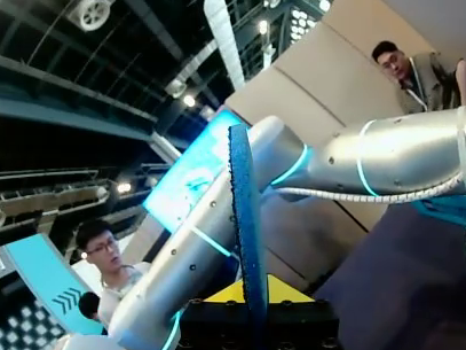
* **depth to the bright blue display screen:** 1836 mm.
